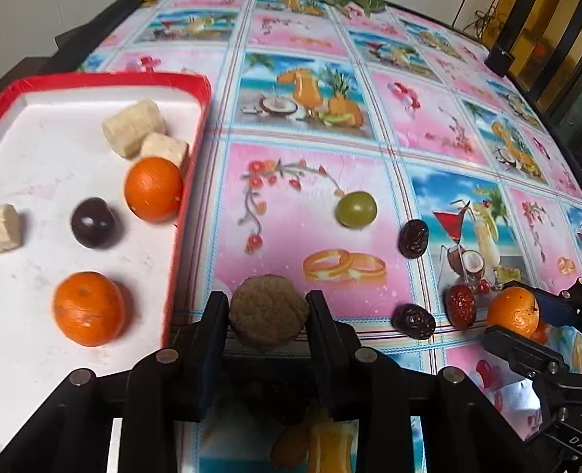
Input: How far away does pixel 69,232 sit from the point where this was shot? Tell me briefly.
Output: Pixel 69,232 sits about 14.5 centimetres away.
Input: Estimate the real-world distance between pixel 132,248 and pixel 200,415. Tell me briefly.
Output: Approximately 11.8 centimetres.
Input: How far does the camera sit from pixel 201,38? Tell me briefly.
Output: It's roughly 28.9 centimetres from the lens.
